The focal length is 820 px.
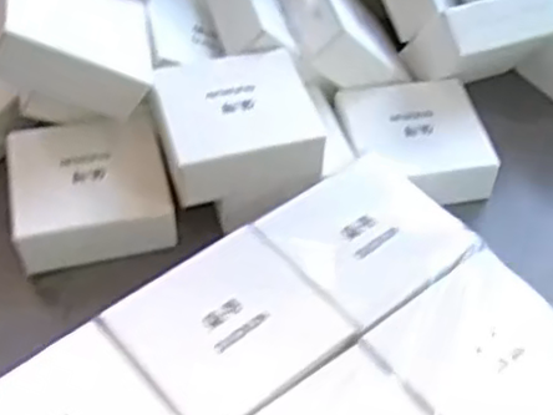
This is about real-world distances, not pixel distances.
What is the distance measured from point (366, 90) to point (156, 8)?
160 millimetres

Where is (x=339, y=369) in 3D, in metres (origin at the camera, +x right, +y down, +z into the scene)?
(0.031, 0.078, 0.399)

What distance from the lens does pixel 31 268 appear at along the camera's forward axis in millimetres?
517

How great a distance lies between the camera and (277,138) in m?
0.50

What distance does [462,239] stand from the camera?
1.481ft

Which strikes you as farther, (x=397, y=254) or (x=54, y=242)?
(x=54, y=242)

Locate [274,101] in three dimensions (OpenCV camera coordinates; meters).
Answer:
(-0.001, -0.067, 0.524)

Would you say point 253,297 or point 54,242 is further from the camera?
point 54,242

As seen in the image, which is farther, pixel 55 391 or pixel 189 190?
pixel 189 190

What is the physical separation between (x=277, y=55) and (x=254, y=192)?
102 mm

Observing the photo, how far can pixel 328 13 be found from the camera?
1.873 ft

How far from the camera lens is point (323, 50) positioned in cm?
56.5

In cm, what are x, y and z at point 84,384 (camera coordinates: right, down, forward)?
(-8.9, 8.2, 39.4)

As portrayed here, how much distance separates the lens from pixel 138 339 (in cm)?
40.8

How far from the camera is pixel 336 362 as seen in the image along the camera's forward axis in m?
0.40

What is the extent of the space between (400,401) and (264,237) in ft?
0.39

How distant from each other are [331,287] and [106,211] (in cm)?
16.7

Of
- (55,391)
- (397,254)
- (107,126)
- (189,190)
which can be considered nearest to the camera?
(55,391)

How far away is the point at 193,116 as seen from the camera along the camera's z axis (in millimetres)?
513

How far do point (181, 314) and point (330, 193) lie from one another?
0.12m

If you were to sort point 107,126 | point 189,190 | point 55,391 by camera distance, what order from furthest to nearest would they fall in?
point 107,126 → point 189,190 → point 55,391

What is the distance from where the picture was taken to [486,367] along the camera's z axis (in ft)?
1.31

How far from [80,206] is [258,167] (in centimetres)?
11.2
